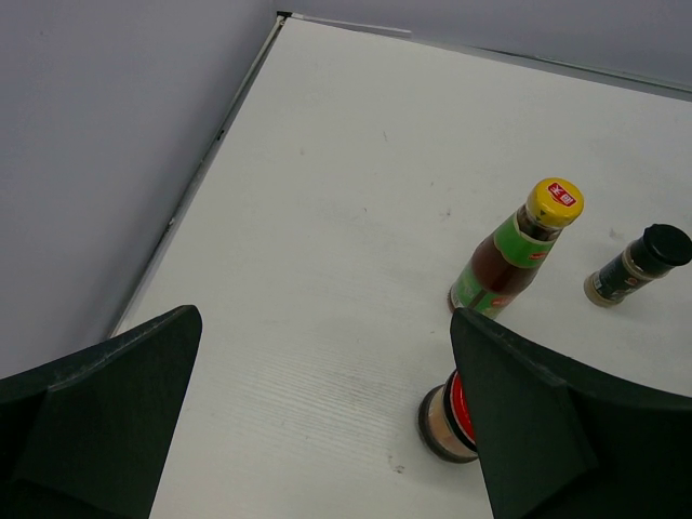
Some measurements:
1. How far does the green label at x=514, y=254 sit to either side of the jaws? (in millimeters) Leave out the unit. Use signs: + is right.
129
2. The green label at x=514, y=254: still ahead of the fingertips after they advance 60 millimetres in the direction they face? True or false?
True
